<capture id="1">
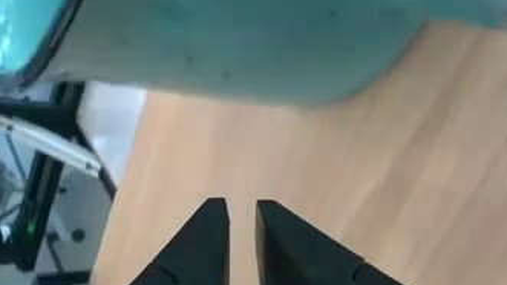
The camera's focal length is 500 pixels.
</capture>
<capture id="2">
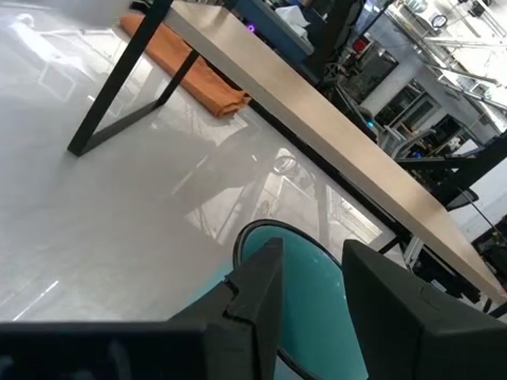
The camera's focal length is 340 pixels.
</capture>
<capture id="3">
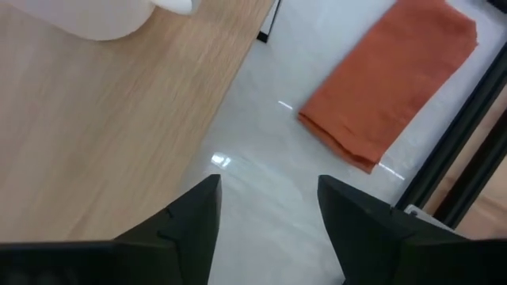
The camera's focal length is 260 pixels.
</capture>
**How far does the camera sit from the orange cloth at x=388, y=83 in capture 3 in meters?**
0.329 metres.

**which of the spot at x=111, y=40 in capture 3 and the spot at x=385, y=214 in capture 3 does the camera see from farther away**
The spot at x=111, y=40 in capture 3.

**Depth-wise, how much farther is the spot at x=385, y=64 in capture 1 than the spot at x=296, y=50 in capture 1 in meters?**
0.025 metres.

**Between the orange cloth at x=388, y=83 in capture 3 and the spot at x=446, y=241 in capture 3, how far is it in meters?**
0.317 metres.

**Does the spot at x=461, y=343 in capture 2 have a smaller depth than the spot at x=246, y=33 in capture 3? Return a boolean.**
True

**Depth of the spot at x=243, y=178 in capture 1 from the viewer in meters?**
0.188 metres.

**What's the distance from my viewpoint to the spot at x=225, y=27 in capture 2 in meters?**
0.314 metres.

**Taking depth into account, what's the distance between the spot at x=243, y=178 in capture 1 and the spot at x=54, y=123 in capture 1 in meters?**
0.499 metres.

